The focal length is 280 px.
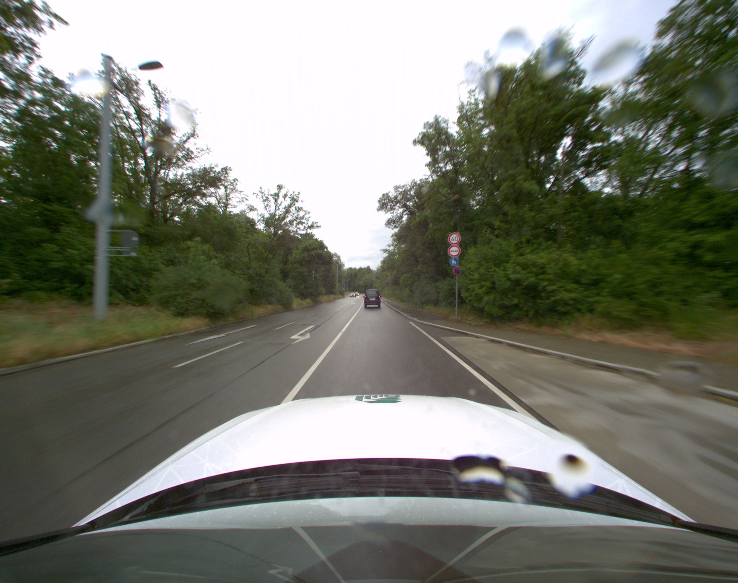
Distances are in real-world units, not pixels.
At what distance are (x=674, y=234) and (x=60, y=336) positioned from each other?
17037 millimetres

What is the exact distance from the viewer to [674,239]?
26.9ft

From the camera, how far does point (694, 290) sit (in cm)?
680

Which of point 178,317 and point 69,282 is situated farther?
point 69,282

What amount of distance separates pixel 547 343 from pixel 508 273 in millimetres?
3899

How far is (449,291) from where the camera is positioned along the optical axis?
55.3 ft

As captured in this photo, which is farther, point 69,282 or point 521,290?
point 69,282

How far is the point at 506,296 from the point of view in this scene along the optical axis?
1111 cm

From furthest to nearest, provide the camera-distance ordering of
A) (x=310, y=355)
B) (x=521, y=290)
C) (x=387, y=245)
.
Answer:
(x=387, y=245)
(x=521, y=290)
(x=310, y=355)

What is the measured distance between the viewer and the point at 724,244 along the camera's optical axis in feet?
23.5

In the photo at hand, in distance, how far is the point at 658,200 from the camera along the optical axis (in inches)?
355

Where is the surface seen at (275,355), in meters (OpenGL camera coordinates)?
(-2.41, -1.59, -6.75)

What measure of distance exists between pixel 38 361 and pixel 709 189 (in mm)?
17376

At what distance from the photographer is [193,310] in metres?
12.0

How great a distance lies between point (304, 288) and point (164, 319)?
75.4 feet

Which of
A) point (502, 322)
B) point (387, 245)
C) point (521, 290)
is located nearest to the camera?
point (521, 290)

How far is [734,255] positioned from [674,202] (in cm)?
242

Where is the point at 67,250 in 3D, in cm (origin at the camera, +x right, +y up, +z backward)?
(-1478, 189, -1330)

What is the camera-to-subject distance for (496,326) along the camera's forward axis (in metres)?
10.8

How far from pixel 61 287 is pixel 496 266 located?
2101 cm

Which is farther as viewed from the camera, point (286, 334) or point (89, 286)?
point (89, 286)

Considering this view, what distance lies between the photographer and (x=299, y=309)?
26335mm

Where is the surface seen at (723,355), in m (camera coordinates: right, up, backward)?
(6.95, -1.28, -5.49)
